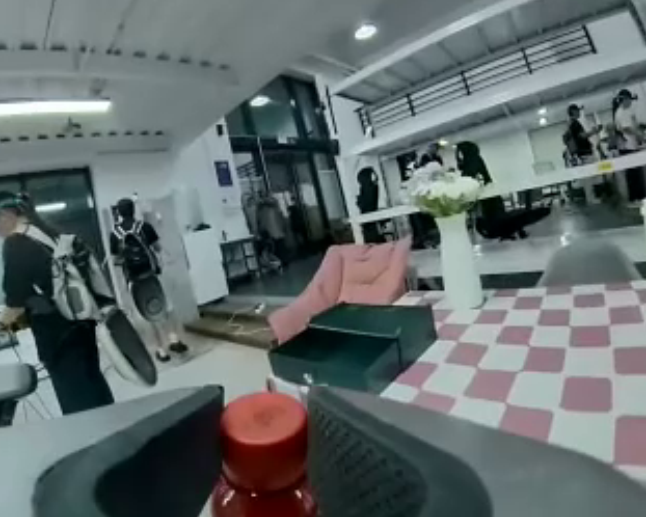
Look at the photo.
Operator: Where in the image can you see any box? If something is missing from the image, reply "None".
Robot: column 354, row 337
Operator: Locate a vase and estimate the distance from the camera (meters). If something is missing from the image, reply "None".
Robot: column 455, row 262, 0.79 metres
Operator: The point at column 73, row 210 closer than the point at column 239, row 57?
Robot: no
